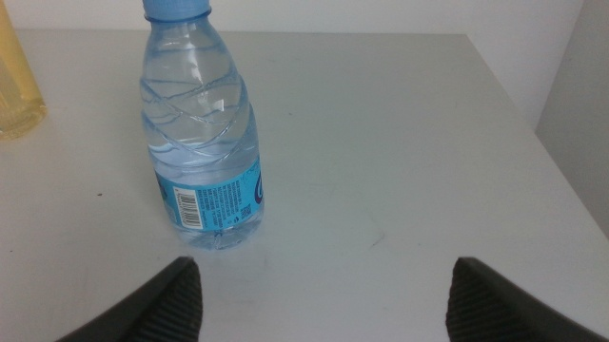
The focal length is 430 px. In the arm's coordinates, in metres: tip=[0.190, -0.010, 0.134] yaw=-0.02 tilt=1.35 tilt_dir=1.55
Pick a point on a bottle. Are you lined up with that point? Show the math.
Bottle: at (197, 112)
Going straight down, the gripper lands: below the image
Error right in the image ≈ -0.062 m
Error up in the image ≈ 0.122 m
Image right, in the arm's axes = (cos(yaw), sin(yaw)) = (cos(-0.02), sin(-0.02)) = (1.000, -0.020)
Image up, in the arm's axes = (-sin(yaw), cos(yaw)) = (0.020, 1.000)
Move = error right × image right + error up × image up = -0.062 × (1.000, -0.020) + 0.122 × (0.020, 1.000) = (-0.060, 0.123) m
Target = tip + move = (0.190, -0.010) + (-0.060, 0.123) = (0.130, 0.113) m
Length of the move = √((-0.060)² + 0.123²) = 0.137 m
Lined up (within 0.02 m)? 0.137 ≥ 0.02, so no
